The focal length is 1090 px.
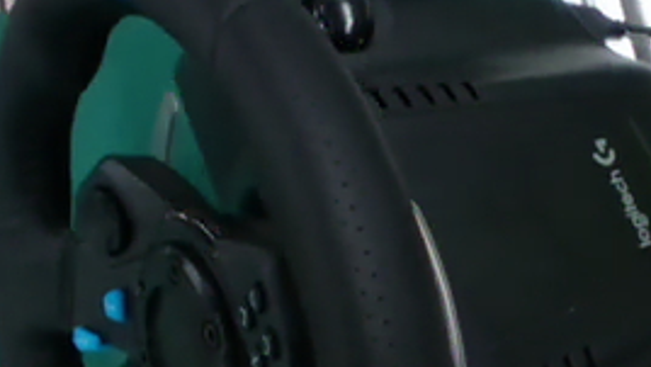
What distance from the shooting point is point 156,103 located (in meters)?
0.56

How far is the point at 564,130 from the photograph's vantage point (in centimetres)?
42.5

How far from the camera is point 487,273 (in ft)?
1.23

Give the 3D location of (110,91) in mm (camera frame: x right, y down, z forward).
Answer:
(-109, -47, 567)

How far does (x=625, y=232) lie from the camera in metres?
0.41

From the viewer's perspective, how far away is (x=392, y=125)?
398mm

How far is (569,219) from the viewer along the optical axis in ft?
1.32

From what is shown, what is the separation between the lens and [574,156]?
1.377 feet

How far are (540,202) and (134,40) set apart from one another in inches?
10.11

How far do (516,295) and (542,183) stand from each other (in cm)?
5.2

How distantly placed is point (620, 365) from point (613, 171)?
0.08 metres

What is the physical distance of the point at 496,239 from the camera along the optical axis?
38.3 cm

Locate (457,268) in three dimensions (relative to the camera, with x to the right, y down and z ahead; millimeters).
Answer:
(45, 29, 371)

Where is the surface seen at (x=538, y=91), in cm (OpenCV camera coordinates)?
(8.4, -3.7, 43.0)

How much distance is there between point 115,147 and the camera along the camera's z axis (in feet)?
1.84
